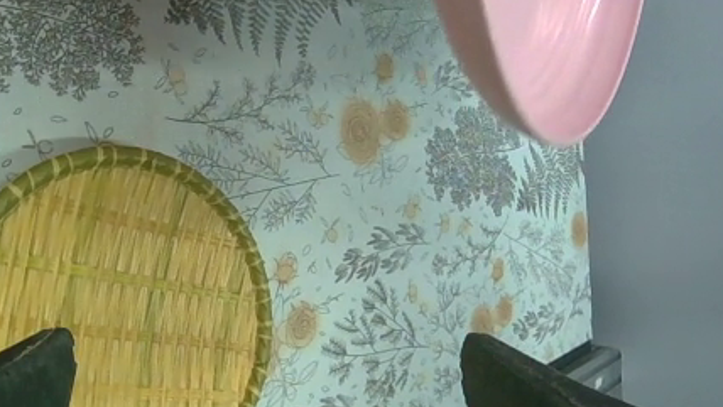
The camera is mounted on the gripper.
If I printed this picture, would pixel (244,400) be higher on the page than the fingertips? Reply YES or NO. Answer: NO
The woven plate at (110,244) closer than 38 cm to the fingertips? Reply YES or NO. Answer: YES
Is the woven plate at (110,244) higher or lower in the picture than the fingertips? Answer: higher
